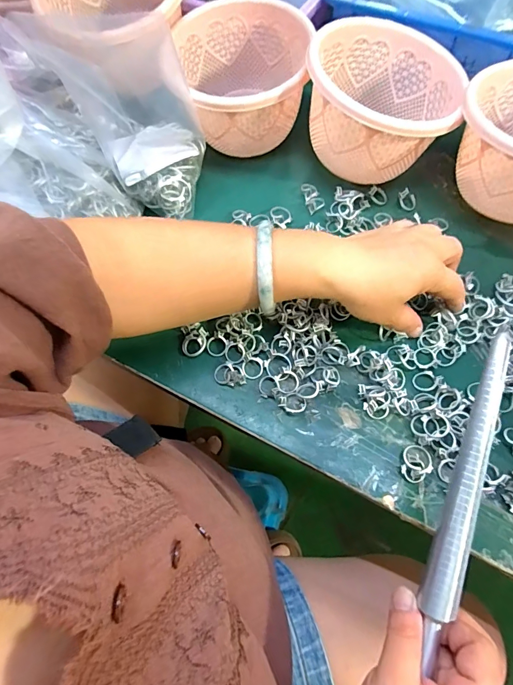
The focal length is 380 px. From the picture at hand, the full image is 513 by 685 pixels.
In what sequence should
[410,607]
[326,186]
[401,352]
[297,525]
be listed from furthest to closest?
[297,525] > [326,186] > [401,352] > [410,607]

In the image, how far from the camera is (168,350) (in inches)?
13.77

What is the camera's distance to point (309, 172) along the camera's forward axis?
1.417 feet

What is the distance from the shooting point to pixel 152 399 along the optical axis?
1.746 feet

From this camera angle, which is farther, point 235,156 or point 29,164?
point 235,156

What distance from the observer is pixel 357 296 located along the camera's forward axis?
0.925ft

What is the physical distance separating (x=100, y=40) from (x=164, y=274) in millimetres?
269

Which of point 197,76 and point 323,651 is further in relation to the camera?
point 197,76

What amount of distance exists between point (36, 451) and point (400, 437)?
255mm

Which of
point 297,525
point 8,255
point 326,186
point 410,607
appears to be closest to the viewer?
point 8,255

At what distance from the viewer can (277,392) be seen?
1.062 feet

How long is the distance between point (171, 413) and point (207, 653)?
403mm

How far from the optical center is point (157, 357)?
346 millimetres

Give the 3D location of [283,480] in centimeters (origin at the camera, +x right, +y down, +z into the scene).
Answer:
(7.2, 37.3, 101.5)

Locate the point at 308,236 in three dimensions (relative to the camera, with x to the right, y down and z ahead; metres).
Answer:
(0.038, -0.076, 0.283)

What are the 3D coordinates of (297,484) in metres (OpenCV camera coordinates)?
(0.110, 0.377, 1.000)

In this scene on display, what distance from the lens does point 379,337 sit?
341mm

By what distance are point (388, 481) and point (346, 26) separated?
0.415 meters

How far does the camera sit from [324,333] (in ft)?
1.119

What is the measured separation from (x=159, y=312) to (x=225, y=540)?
0.173 meters

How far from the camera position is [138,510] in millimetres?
181

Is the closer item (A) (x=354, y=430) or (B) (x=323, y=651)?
(A) (x=354, y=430)
